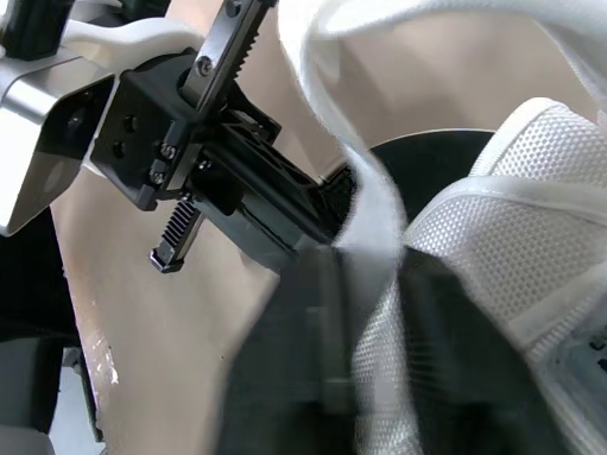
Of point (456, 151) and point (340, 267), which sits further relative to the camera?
point (456, 151)

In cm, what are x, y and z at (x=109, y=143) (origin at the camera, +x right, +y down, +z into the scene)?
(-6.3, -2.7, 15.2)

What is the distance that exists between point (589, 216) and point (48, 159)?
12.7 cm

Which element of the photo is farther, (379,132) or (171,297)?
(171,297)

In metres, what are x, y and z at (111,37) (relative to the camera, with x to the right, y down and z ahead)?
(-0.059, -0.058, 0.141)

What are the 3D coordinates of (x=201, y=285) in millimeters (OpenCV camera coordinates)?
(-51, 29, 234)

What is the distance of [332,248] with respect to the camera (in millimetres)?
88

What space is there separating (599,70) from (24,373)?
102.8 centimetres

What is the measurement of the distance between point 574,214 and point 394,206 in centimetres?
4.1

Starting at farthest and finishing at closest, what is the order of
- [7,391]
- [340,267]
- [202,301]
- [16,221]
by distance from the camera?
[7,391] > [202,301] > [16,221] > [340,267]

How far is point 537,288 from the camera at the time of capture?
0.10 meters

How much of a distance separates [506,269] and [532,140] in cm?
3.6

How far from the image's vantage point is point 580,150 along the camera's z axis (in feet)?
0.34

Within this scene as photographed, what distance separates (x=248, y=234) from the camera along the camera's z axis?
0.15 m

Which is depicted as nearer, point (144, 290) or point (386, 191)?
point (386, 191)

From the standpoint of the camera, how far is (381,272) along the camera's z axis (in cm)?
9.0

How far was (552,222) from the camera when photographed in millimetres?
101

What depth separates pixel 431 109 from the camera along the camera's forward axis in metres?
0.17

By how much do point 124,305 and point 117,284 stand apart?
1.6cm

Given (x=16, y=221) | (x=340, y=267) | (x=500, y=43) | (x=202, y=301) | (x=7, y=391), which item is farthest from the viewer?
(x=7, y=391)

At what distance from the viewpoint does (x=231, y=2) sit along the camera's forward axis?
0.14 meters

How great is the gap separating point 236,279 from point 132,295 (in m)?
0.09

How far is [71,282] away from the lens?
32.2 cm
